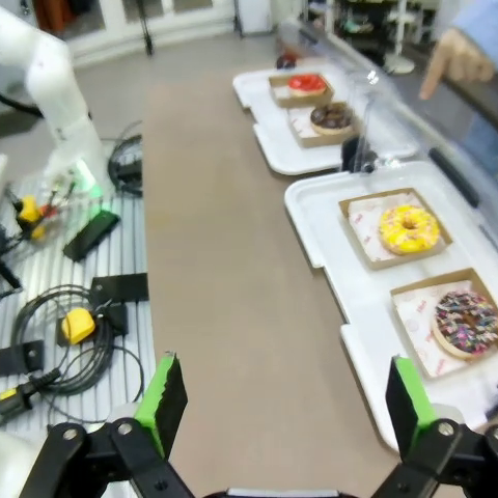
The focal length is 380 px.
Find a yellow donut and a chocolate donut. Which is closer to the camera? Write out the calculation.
Yellow donut: pixel (408, 228), depth ≈ 55.8 cm
Chocolate donut: pixel (332, 118), depth ≈ 75.0 cm
Comparison: 55.8 < 75.0
Closer: yellow donut
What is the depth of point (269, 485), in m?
0.36
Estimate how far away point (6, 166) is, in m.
0.96
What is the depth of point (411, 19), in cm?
275.2
